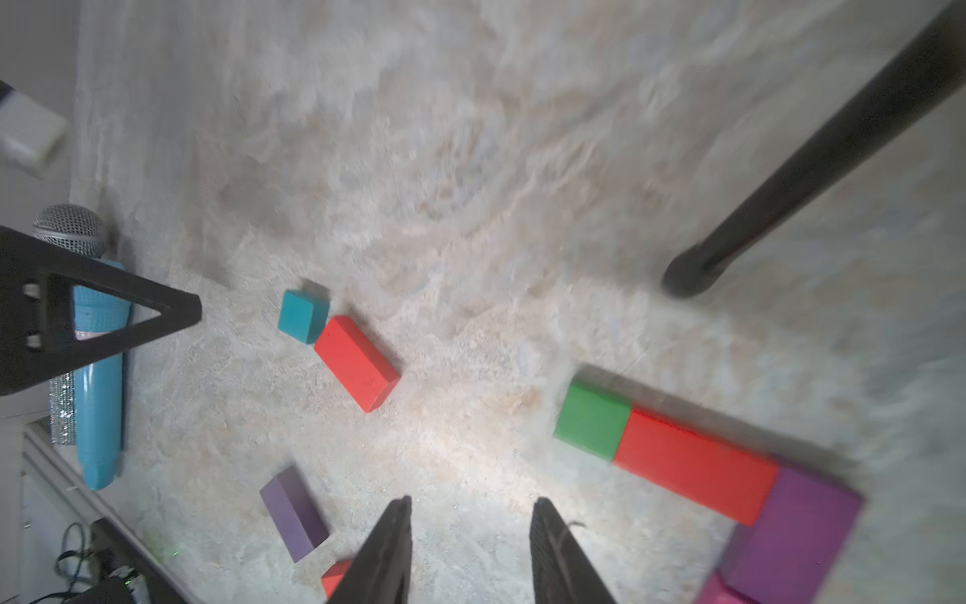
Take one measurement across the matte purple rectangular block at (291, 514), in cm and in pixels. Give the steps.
Physical span ≈ 3.3 cm
Edges: (275, 523), (313, 504)
Span in pixels = √((313 - 275)² + (523 - 504)²) = 42 px
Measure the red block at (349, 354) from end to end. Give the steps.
Physical span ≈ 6.4 cm
Edges: (326, 326), (385, 397)
Span in pixels = √((385 - 326)² + (397 - 326)²) = 92 px
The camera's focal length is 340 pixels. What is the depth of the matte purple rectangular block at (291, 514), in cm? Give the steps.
Distance = focal length × physical span / span in pixels = 340 × 3.3 / 42 = 26.7 cm
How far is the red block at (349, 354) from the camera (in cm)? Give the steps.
Distance = focal length × physical span / span in pixels = 340 × 6.4 / 92 = 23.7 cm
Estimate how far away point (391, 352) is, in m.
0.241
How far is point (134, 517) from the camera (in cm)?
38.7
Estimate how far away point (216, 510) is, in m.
0.328
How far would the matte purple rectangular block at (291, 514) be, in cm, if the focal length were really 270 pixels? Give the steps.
Distance = focal length × physical span / span in pixels = 270 × 3.3 / 42 = 21.2 cm
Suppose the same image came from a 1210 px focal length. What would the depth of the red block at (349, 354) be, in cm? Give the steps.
Distance = focal length × physical span / span in pixels = 1210 × 6.4 / 92 = 84.2 cm
